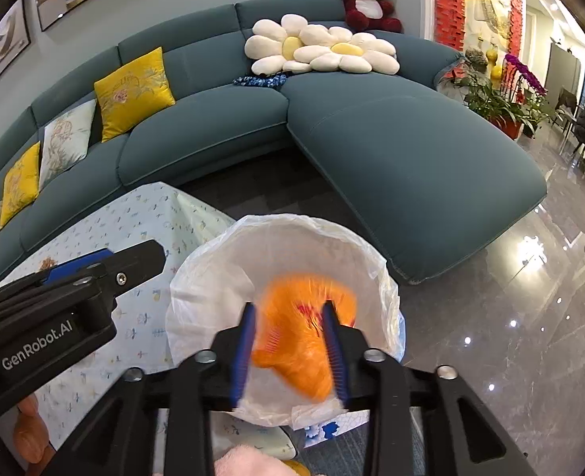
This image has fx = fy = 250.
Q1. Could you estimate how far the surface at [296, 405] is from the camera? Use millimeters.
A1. 195 millimetres.

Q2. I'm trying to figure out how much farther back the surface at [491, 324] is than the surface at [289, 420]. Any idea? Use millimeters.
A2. 428 millimetres.

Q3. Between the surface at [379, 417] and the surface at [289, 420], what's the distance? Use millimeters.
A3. 171 millimetres.

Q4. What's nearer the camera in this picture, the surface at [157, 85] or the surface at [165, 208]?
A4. The surface at [165, 208].

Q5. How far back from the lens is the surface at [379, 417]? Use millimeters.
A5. 51 millimetres.

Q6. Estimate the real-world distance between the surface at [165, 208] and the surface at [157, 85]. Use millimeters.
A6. 912 millimetres.

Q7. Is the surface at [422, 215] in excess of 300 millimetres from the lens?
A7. Yes.

